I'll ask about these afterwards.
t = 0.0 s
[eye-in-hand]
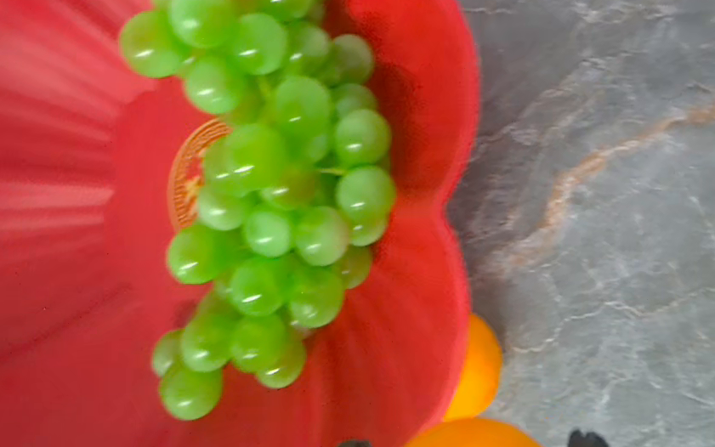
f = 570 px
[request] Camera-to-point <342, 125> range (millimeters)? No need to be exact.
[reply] approximately 192mm
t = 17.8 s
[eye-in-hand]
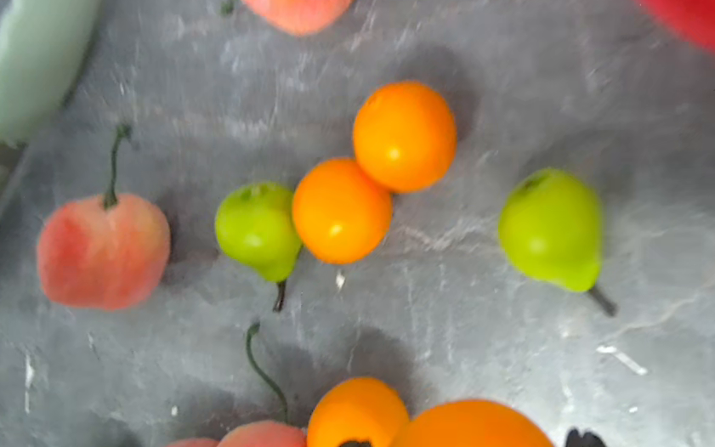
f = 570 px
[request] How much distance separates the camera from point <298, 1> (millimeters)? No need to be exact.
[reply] approximately 181mm
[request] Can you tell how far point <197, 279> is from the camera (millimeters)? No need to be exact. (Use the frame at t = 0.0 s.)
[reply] approximately 215mm
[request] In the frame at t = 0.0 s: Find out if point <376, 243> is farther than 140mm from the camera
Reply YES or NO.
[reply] YES
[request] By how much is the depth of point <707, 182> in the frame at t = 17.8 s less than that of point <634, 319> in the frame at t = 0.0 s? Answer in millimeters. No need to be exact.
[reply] 31mm
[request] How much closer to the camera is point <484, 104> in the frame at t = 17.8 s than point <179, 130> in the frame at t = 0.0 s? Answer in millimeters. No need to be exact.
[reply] 88mm
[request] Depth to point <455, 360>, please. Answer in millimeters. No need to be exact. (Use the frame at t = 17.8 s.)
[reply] approximately 202mm
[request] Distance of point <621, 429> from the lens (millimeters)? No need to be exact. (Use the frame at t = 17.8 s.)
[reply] approximately 178mm
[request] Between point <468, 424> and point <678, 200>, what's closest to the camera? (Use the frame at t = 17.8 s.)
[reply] point <468, 424>
